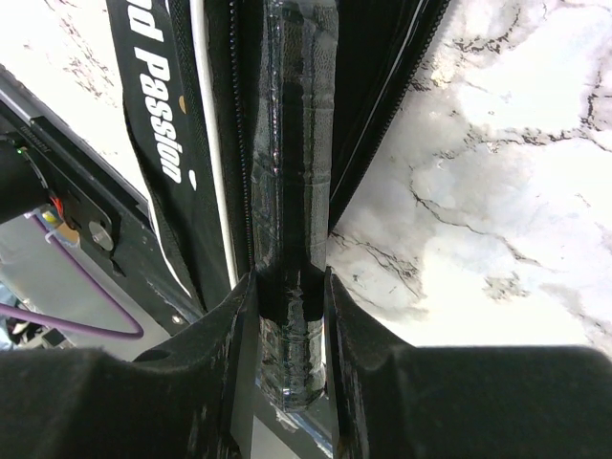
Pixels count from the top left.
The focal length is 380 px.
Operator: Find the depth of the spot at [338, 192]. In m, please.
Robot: I'd say 0.153 m.
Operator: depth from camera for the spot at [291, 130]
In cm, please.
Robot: Its depth is about 10.3 cm.
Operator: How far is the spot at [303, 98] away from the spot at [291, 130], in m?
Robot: Just about 0.009 m.
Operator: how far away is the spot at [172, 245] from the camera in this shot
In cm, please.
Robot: The depth is 23.6 cm.
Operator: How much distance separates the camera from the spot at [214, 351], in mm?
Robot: About 75 mm.
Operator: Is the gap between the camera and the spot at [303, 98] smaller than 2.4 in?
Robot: No
